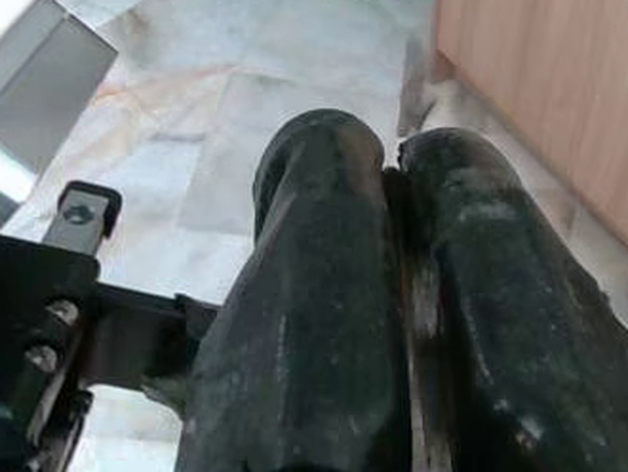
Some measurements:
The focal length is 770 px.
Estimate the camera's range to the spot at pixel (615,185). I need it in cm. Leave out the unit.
103.2
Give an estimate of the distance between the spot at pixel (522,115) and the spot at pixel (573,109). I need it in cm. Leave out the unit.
13.5
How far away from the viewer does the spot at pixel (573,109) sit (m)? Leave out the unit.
1.045
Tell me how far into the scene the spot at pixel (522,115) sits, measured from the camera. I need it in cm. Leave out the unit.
117.5
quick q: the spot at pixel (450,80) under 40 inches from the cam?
nope
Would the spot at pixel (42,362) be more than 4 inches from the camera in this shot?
yep
